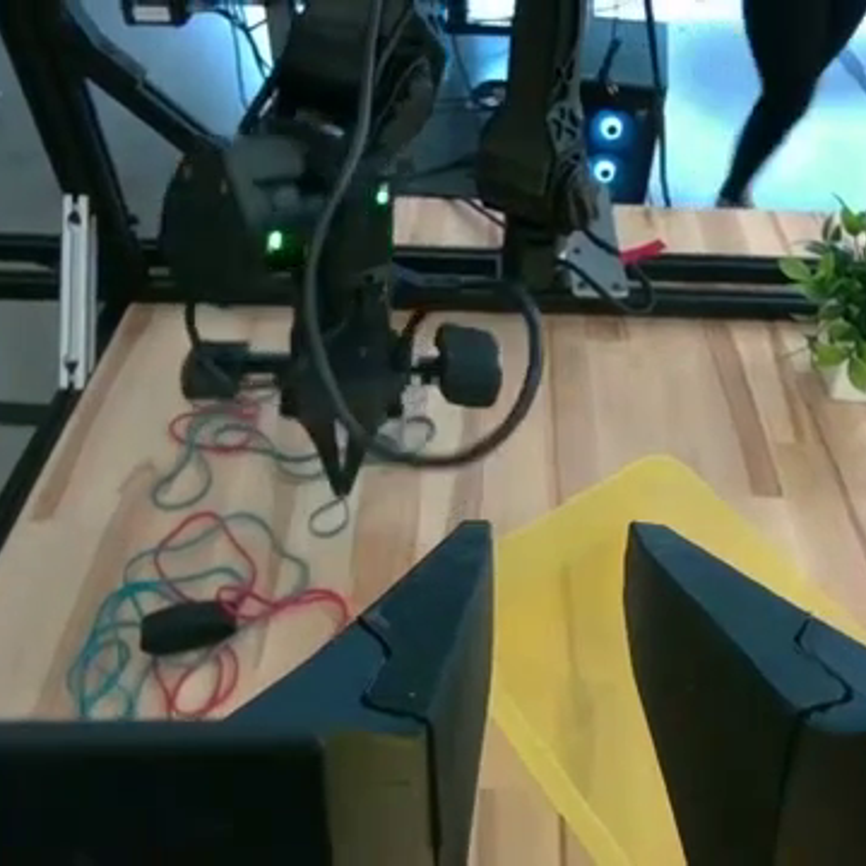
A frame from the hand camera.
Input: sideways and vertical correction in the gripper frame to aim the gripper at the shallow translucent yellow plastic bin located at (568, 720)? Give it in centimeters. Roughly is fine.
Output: It's 3 cm right and 26 cm down in the gripper's frame.
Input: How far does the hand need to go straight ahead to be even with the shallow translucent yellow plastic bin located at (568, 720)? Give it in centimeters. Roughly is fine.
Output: 27 cm or so.
